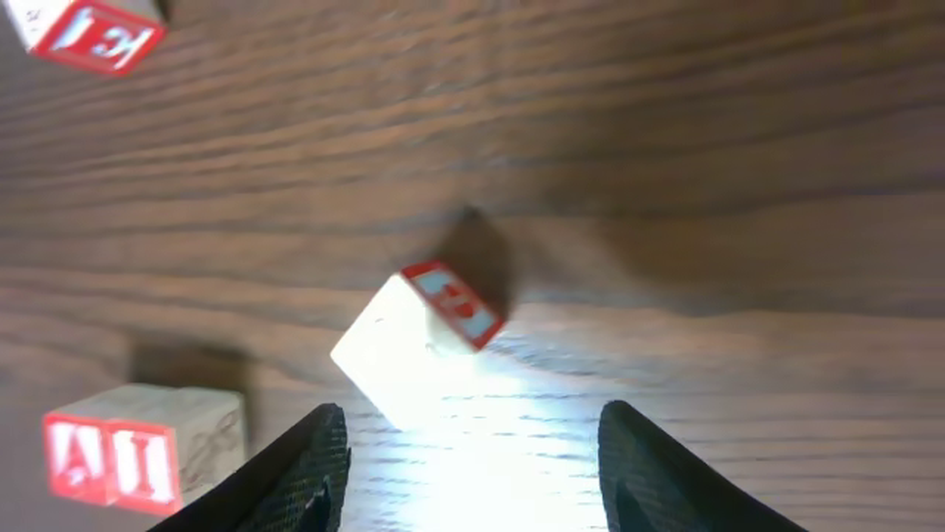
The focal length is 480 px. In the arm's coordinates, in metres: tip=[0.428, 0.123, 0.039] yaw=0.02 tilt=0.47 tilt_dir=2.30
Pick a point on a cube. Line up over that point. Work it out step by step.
Cube: at (145, 442)
Where the gripper would land: (520, 369)
Gap right in the image ≈ -0.116 m
Gap up in the image ≈ -0.028 m
Image right, in the arm's axes = (cos(yaw), sin(yaw)) = (cos(0.02), sin(0.02)) = (1.000, 0.020)
Image up, in the arm's axes = (-sin(yaw), cos(yaw)) = (-0.020, 1.000)
Move = gap right · image right + gap up · image up = -0.116 · (1.000, 0.020) + (-0.028) · (-0.020, 1.000) = (-0.115, -0.030) m
Goal = tip + move = (0.428, 0.123) + (-0.115, -0.030) = (0.313, 0.093) m
Length of the move = √((-0.115)² + (-0.030)²) = 0.119 m
Lined up before the move (within 0.02 m)? 0.119 ≥ 0.02, so no
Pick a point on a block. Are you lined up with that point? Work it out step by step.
Block: at (96, 36)
Where the gripper would land: (520, 369)
Gap right in the image ≈ -0.138 m
Gap up in the image ≈ 0.104 m
Image right, in the arm's axes = (cos(yaw), sin(yaw)) = (cos(0.02), sin(0.02)) = (1.000, 0.020)
Image up, in the arm's axes = (-sin(yaw), cos(yaw)) = (-0.020, 1.000)
Move = gap right · image right + gap up · image up = -0.138 · (1.000, 0.020) + 0.104 · (-0.020, 1.000) = (-0.140, 0.101) m
Goal = tip + move = (0.428, 0.123) + (-0.140, 0.101) = (0.288, 0.224) m
Length of the move = √((-0.140)² + 0.101²) = 0.173 m
Lined up (within 0.02 m)? 0.173 ≥ 0.02, so no
